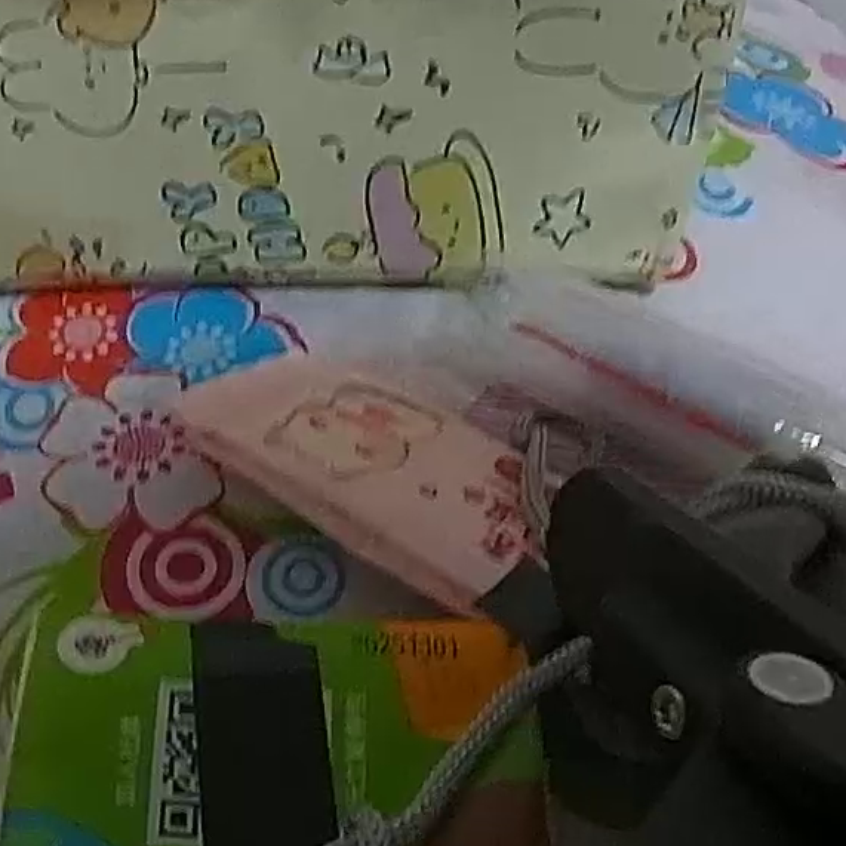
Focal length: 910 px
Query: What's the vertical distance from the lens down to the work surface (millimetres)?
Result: 137 millimeters
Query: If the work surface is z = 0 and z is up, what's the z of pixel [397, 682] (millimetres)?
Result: 23 millimeters
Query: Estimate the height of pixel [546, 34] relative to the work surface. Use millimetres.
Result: 70 millimeters
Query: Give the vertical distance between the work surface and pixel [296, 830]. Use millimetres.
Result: 24 millimeters
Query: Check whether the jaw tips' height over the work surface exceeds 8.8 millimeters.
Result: yes
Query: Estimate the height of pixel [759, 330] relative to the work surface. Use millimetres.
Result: 0 millimeters
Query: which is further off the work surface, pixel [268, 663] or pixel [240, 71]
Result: pixel [240, 71]
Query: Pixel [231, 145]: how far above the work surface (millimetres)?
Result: 42 millimeters
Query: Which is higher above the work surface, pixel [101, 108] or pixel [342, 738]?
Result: pixel [101, 108]
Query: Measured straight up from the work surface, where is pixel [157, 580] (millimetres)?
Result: 0 millimeters
